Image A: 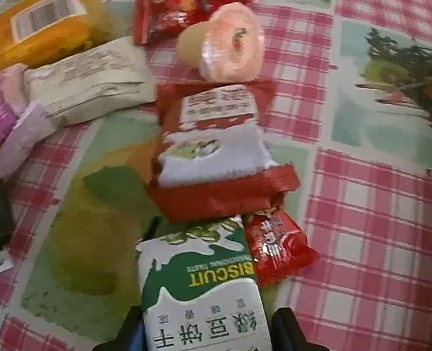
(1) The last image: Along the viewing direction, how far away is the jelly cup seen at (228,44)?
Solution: 16.6 centimetres
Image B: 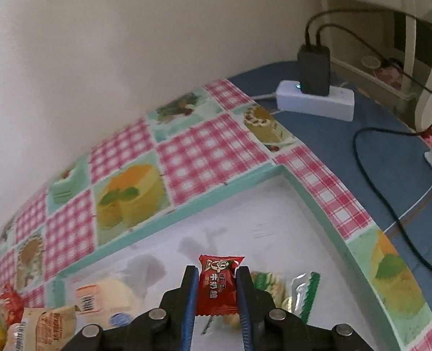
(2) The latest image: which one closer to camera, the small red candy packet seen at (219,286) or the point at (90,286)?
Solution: The small red candy packet seen at (219,286)
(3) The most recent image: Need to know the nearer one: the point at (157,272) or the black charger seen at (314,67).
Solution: The point at (157,272)
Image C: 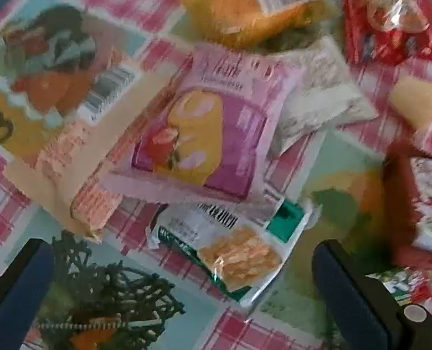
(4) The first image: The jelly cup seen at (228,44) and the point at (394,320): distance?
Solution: 15.0 centimetres
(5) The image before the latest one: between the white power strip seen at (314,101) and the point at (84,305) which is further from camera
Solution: The white power strip seen at (314,101)
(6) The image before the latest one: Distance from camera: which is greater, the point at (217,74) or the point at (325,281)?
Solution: The point at (217,74)
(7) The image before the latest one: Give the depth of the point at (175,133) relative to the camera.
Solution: 33.4 centimetres
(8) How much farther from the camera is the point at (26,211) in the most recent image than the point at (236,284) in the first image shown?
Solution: 6.5 centimetres
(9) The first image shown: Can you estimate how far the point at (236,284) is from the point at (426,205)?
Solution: 10.4 centimetres
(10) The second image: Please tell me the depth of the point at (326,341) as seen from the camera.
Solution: 5.6 centimetres
